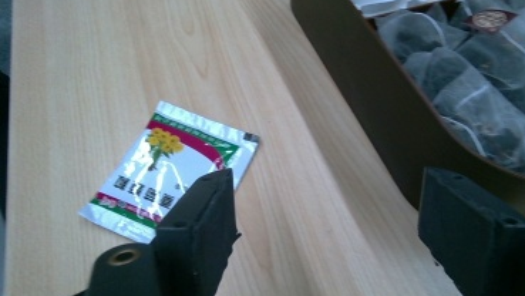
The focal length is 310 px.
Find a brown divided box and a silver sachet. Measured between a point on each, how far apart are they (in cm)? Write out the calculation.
Brown divided box: at (370, 117), depth ≈ 18.7 cm
Silver sachet: at (167, 170), depth ≈ 18.4 cm
Difference in the image plane ≈ 12.6 cm
Depth difference = 18.7 - 18.4 = 0.3 cm
Straight-line distance = √(difference in the image plane² + depth difference²) = √(12.6² + 0.3²) = 12.6 cm
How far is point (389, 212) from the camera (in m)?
0.176
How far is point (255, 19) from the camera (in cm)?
25.4
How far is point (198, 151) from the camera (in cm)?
19.1
